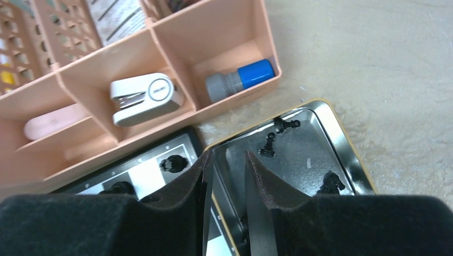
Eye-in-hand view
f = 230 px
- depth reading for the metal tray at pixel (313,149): 22.9 cm
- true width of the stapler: 4.0 cm
